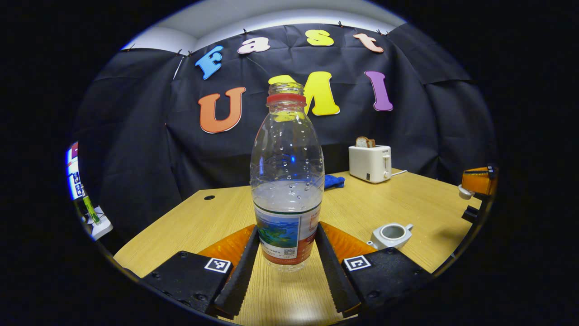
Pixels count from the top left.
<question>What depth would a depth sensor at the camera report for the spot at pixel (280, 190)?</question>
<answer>9.2 cm</answer>
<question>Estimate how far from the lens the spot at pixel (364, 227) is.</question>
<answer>25.0 cm</answer>
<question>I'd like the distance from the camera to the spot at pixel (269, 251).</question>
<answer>11.0 cm</answer>
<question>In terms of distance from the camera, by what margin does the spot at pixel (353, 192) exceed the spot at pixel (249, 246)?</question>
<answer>34.6 cm</answer>
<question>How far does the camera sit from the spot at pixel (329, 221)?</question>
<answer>30.3 cm</answer>
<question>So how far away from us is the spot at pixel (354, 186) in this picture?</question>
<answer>48.5 cm</answer>
